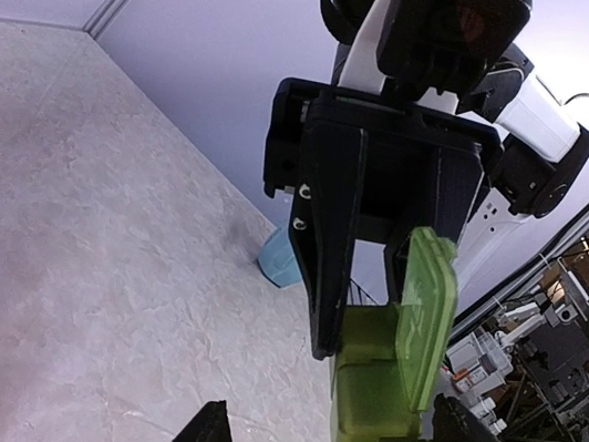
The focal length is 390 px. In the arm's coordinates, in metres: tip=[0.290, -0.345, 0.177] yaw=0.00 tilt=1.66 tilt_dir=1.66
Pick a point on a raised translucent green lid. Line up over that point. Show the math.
Raised translucent green lid: at (427, 311)
Where the gripper would land: (331, 418)
Gap right in the picture ≈ -0.009 m (as if seen from straight overhead; perspective puts the point's pixel right of the landing spot)
Gap up in the picture ≈ -0.001 m
Picture right, in the arm's axes = (cos(yaw), sin(yaw)) = (cos(0.00), sin(0.00)) = (1.000, 0.000)
Picture up, in the arm's axes = (-sin(yaw), cos(yaw)) = (0.000, 1.000)
Move = gap right × picture right + gap up × picture up = -0.009 × (1.000, 0.000) + (-0.001) × (0.000, 1.000) = (-0.009, -0.001) m
Goal = tip + move = (0.290, -0.345) + (-0.009, -0.001) = (0.281, -0.346) m
Length of the move = √((-0.009)² + (-0.001)²) = 0.009 m
Already lined up (within 0.02 m)? 0.009 < 0.02, so yes
